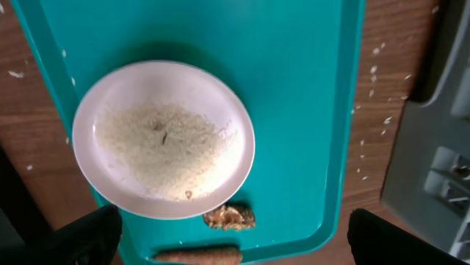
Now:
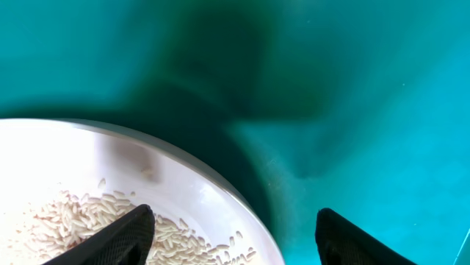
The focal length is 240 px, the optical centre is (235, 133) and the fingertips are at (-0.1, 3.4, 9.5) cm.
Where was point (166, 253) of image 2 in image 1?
[198, 132]
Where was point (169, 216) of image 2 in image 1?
[199, 113]
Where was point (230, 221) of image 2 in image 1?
[227, 114]
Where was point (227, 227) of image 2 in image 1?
[225, 117]
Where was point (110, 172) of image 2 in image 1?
[176, 92]
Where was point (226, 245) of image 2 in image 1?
[225, 128]
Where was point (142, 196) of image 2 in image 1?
[187, 103]
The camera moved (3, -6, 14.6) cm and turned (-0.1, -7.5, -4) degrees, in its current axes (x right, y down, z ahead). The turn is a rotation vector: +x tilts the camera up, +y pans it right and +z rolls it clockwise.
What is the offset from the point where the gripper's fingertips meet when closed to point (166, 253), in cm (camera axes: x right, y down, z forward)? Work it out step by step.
Same point in image 1: (198, 132)
Lens distortion: small
With the camera's turn undone = (198, 132) rotated by (0.1, 7.5, 4) degrees = (230, 130)
Shift in y = 130 − 253 = -123 px
Pixels from centre = 130 − 133 = -3 px
Depth = (focal length × move down − pixels from centre × move ahead) ÷ shift = (240 × (-6) − (-3) × 14.6) ÷ (-123) = (-1440 − (-43.8)) ÷ (-123) = -1396.2 ÷ (-123) = 11.4 cm
Right of the camera = (x − centre x) × depth ÷ focal length = (166 − 235) × 11.4 ÷ 240 = -3.3 cm
Down from the camera = (y − centre y) × depth ÷ focal length = (253 − 133) × 11.4 ÷ 240 = 5.7 cm
From the fingertips = (right, down, depth) − fingertips = (-3.3, 5.7, 11.4) − (-0.1, 3.4, 9.5) = (-3.2, 2.3, 1.9) cm
If I closed now, would that point be between the fingertips? no
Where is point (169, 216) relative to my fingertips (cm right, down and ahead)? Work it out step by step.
Same point in image 1: (199, 113)
Lens distortion: small
With the camera's turn undone = (199, 113) rotated by (0.1, 7.5, 4) degrees = (232, 111)
Shift in y = 111 − 216 = -105 px
Pixels from centre = 111 − 133 = -22 px
Depth = (focal length × move down − pixels from centre × move ahead) ÷ shift = (240 × (-6) − (-22) × 14.6) ÷ (-105) = (-1440 − (-321.2)) ÷ (-105) = -1118.8 ÷ (-105) = 10.7 cm
Right of the camera = (x − centre x) × depth ÷ focal length = (169 − 235) × 10.7 ÷ 240 = -2.9 cm
Down from the camera = (y − centre y) × depth ÷ focal length = (216 − 133) × 10.7 ÷ 240 = 3.7 cm
From the fingertips = (right, down, depth) − fingertips = (-2.9, 3.7, 10.7) − (-0.1, 3.4, 9.5) = (-2.8, 0.3, 1.2) cm
If I closed now, would that point be between the fingertips? maybe
